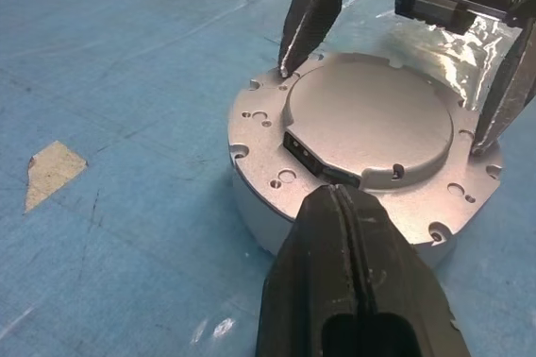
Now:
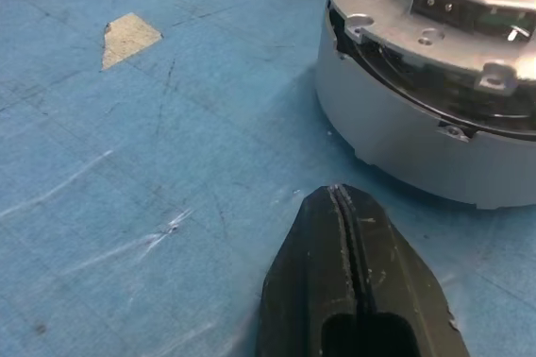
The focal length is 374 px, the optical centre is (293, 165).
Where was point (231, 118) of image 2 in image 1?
[153, 251]
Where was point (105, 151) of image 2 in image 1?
[26, 309]
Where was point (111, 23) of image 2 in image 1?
[36, 155]
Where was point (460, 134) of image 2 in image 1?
hidden
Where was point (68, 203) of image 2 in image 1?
out of view
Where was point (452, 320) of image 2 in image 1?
on the gripper
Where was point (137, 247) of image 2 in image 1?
out of view
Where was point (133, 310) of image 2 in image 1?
out of view
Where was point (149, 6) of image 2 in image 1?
[75, 129]
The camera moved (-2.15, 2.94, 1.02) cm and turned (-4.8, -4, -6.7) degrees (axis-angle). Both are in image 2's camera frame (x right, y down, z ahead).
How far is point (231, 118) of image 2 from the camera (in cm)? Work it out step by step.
In image 1: (153, 251)
Lens distortion: small
Corrected for the turn = (153, 251) rotated by (4.8, 4, 6.7) degrees = (177, 202)
Disparity in y = 202 - 118 = 84 px
Pixels from centre = 202 - 165 = 37 px
Depth = (focal length * move down - pixels from centre * move ahead) / disparity = (374 * 2.94 - 37 * 1.02) / 84 = (1099.56 - 37.74) / 84 = 1061.82 / 84 = 12.6 cm
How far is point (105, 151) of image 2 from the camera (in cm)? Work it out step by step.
In image 1: (26, 309)
Lens distortion: small
Corrected for the turn = (26, 309) rotated by (4.8, 4, 6.7) degrees = (57, 240)
Disparity in y = 240 - 151 = 89 px
Pixels from centre = 240 - 165 = 75 px
Depth = (focal length * move down - pixels from centre * move ahead) / disparity = (374 * 2.94 - 75 * 1.02) / 89 = (1099.56 - 76.5) / 89 = 1023.06 / 89 = 11.5 cm
